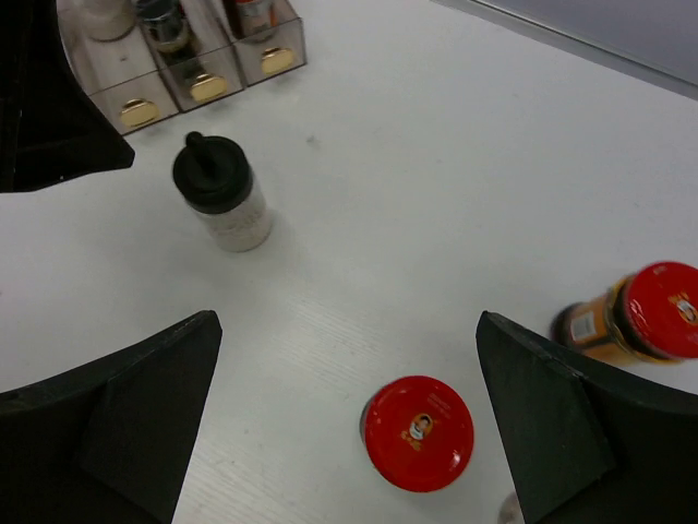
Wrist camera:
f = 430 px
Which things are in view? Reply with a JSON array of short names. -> ["black-capped shaker", "red-lidded jar", "red-lidded jar with orange label", "clear divided organizer", "small containers in the organizer", "black gripper fingers", "white surface"]
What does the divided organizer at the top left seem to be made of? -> Clear plastic
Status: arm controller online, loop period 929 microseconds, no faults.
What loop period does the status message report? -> The reported loop period is 929 microseconds.
Any idea how far the compartment tray at x=176, y=97 is from the point at x=142, y=456? -> 453 mm
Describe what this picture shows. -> A white surface is seen from above with some jars and a small shaker on it, a clear divided organizer at the top left, and dark gripper parts at the edges.
